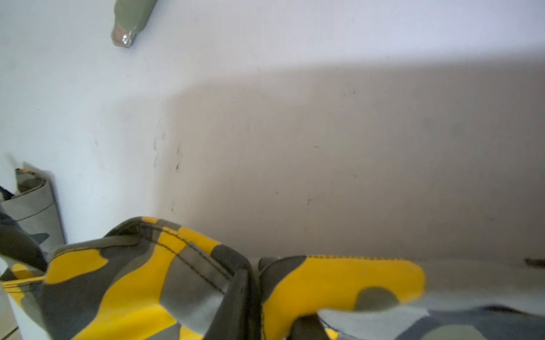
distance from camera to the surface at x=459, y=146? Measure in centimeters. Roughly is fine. The surface at x=459, y=146 has a depth from the camera of 14 cm.
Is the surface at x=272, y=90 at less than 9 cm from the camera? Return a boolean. false
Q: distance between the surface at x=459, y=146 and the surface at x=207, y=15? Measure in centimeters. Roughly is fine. The actual distance between the surface at x=459, y=146 and the surface at x=207, y=15 is close to 21 cm.
